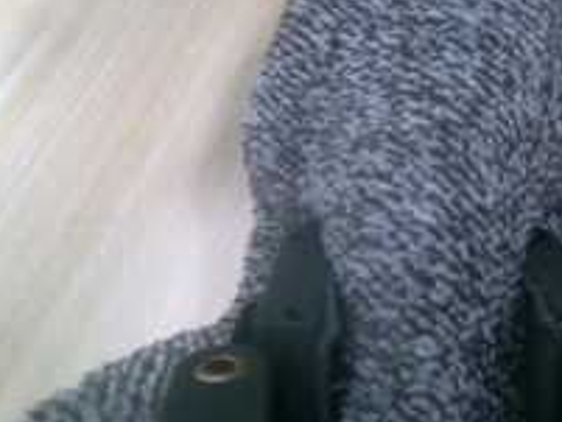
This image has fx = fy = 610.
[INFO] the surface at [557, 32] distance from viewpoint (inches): 3
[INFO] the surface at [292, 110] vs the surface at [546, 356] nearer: surface at [546, 356]
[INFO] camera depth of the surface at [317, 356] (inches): 3
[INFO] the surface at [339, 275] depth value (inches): 3
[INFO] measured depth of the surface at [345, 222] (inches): 3
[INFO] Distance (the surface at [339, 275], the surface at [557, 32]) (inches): 2
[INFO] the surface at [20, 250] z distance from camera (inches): 5
